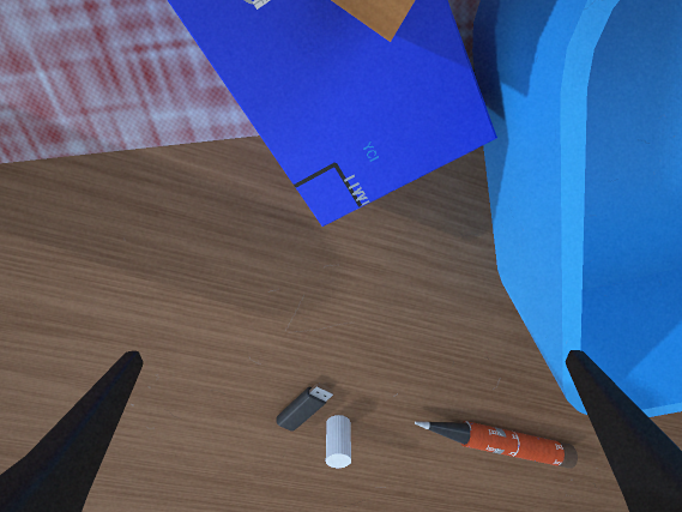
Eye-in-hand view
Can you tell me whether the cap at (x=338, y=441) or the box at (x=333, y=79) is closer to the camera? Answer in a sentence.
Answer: In this photo, of the cap at (x=338, y=441) and the box at (x=333, y=79), the one closer to the camera is the box.
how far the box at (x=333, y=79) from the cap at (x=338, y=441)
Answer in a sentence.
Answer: The vector from the box at (x=333, y=79) to the cap at (x=338, y=441) has a length of 9.4 inches.
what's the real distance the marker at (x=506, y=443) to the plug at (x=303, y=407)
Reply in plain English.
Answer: Straight-line distance, the marker at (x=506, y=443) to the plug at (x=303, y=407): 5.9 inches.
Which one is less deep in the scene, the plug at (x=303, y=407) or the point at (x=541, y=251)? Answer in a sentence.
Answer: Of the plug at (x=303, y=407) and the point at (x=541, y=251), the lower depth value goes to the point at (x=541, y=251).
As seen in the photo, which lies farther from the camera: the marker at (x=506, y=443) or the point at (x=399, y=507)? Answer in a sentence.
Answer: Of the marker at (x=506, y=443) and the point at (x=399, y=507), the more distant from the viewpoint is the point at (x=399, y=507).
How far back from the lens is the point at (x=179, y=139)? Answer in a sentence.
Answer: Relative to the camera, the point at (x=179, y=139) sits at a depth of 7.4 inches.
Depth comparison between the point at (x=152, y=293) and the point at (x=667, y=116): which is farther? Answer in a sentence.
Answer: Between the point at (x=667, y=116) and the point at (x=152, y=293), the one that lies farther from the camera is the point at (x=152, y=293).
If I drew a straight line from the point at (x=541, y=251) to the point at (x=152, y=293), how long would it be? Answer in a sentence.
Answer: The real-world distance between the point at (x=541, y=251) and the point at (x=152, y=293) is approximately 8.0 inches.
